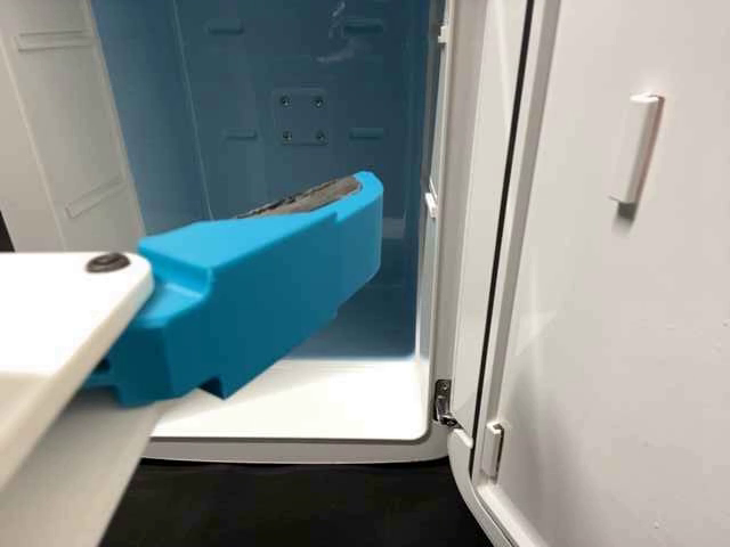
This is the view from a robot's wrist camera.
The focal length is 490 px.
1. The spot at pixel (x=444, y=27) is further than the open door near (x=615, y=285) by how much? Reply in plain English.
The spot at pixel (x=444, y=27) is 5.4 centimetres farther back.
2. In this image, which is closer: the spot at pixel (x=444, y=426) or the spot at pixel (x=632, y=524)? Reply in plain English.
Going with the spot at pixel (x=632, y=524).
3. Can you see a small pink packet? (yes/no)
no
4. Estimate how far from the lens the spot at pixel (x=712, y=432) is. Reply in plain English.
It's about 15.8 centimetres away.
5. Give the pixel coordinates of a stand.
I don't see the stand anywhere in the frame.
